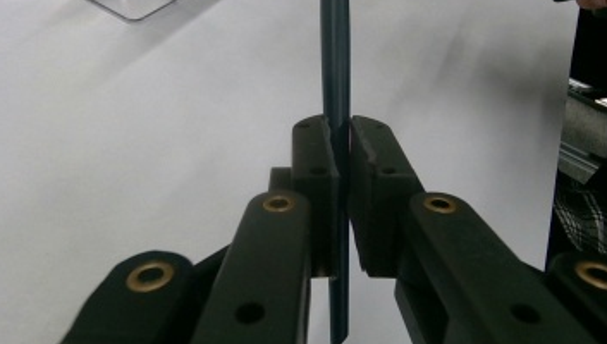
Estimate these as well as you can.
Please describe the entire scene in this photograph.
A black robotic gripper with brass-coloured rings at its joints extends into view from the bottom of the picture, with a dark, slender rod between its two jaws. Beneath it lies a plain, pale surface with soft shadows, and part of a thin metallic outline is visible near the top left. Along the right side, beyond the edge of the surface, there are dark and grey items, including some checked fabric.
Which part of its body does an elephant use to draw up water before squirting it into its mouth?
An elephant uses its trunk to draw up water.
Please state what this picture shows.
The picture shows a black two-jawed gripper with a dark, slender rod between its jaws, above a pale surface.
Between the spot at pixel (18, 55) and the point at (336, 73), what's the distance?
About 9.5 in.
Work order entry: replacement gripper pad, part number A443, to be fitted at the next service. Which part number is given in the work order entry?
The part number given is A443.
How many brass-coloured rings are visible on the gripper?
Four rings.
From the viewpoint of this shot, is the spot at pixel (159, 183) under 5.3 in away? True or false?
false
